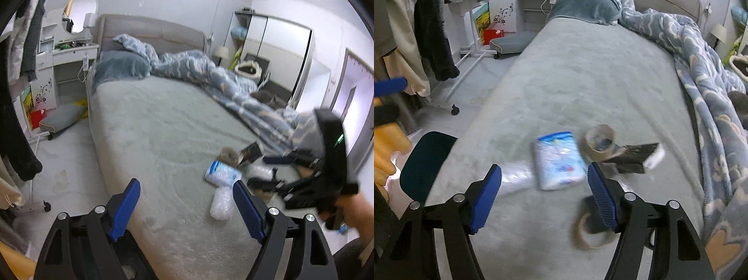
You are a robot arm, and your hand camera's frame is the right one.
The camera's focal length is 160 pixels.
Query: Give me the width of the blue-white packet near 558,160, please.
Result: Approximately 2.3 inches.
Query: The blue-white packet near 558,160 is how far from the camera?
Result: Depth: 7.6 inches.
